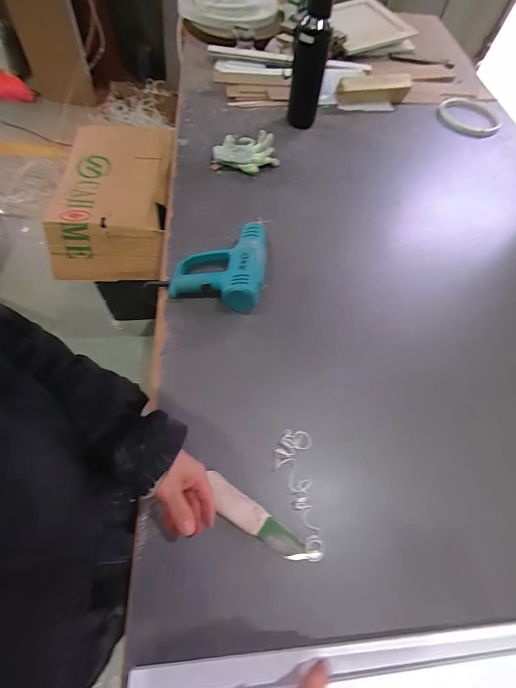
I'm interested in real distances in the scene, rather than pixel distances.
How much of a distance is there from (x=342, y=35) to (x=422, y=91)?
0.40 metres

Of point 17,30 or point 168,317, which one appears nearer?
point 168,317

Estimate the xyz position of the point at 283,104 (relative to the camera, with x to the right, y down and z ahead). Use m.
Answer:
(0.086, -0.806, 1.123)

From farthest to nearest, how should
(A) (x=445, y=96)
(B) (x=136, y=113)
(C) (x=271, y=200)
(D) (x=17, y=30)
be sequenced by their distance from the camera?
(D) (x=17, y=30) → (B) (x=136, y=113) → (A) (x=445, y=96) → (C) (x=271, y=200)

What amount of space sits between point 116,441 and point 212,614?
1.021 ft

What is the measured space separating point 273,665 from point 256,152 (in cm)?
108.0

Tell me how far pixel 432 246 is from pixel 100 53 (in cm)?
190.6

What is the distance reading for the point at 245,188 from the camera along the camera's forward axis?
87.8 centimetres

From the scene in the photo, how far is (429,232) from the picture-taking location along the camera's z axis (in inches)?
35.31

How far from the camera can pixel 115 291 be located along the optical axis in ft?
4.52

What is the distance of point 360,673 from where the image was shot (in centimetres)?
43.2

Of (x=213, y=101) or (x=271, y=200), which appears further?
(x=213, y=101)

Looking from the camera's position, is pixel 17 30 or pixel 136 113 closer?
pixel 136 113

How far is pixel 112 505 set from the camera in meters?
0.48

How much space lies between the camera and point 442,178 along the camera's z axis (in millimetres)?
1014

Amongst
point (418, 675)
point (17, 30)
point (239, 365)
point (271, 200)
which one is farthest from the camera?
point (17, 30)

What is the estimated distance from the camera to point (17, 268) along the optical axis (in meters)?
1.66

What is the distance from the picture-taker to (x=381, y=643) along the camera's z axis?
0.46 m

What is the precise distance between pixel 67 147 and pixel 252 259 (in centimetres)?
167.0

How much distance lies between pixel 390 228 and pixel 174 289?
572mm

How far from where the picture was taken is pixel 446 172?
1.04 metres

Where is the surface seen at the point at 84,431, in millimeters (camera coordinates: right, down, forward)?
(-188, 95, 363)

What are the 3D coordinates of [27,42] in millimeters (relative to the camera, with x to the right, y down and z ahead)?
(-1305, -1707, 1890)
